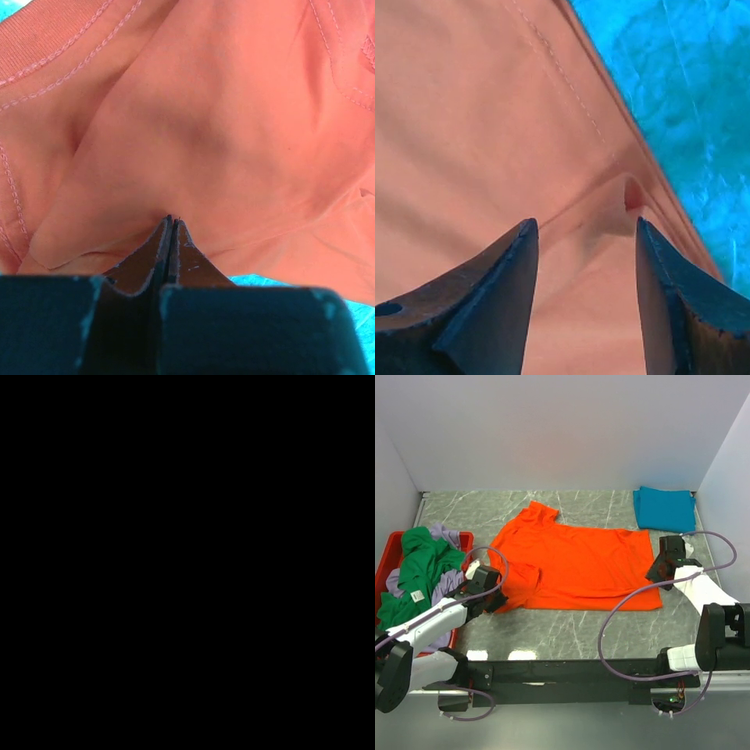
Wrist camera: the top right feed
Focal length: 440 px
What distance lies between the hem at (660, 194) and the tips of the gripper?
I'd put it at 4.7 centimetres.

